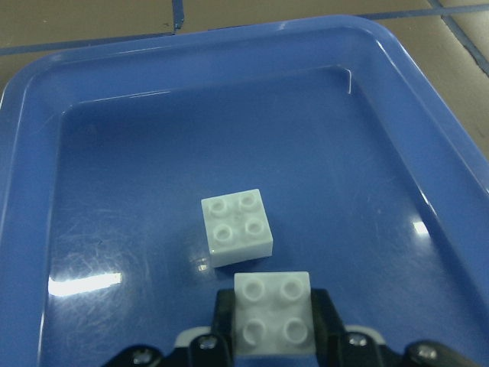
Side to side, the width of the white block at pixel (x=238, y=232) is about 1.2 inches.
